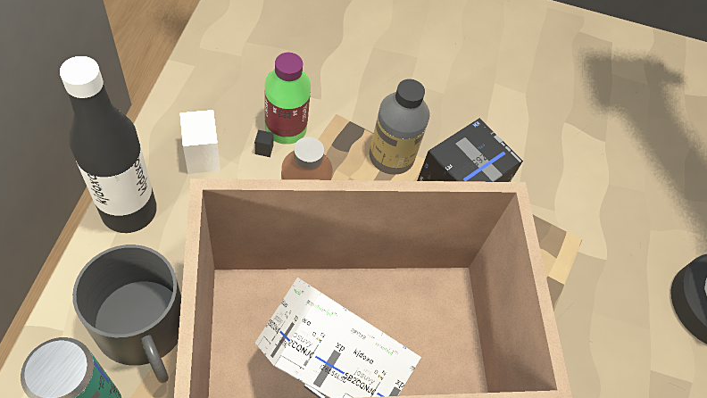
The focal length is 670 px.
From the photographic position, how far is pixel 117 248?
0.63 metres

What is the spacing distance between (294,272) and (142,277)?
6.13 inches

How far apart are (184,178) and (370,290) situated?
0.25 m

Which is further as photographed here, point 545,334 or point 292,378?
point 292,378

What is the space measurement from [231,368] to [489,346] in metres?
0.26

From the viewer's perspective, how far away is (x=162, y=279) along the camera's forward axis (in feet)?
2.24

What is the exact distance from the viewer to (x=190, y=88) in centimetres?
83.7

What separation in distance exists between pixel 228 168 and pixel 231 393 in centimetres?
26.2

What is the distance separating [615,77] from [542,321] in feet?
1.69

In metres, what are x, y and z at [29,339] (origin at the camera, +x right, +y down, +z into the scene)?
(-0.317, 0.138, 0.662)

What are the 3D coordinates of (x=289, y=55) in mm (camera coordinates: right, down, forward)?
(-69, -156, 729)

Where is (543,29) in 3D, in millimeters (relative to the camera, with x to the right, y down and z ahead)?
(273, -244, 962)

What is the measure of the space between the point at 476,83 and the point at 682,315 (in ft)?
1.25

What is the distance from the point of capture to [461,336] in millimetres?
709

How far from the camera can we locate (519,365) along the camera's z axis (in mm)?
597

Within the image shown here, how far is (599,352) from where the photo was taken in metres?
0.72

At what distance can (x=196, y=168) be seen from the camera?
76.9cm

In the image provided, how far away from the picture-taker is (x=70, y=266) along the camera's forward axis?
27.73 inches

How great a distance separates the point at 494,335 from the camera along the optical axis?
0.66 meters
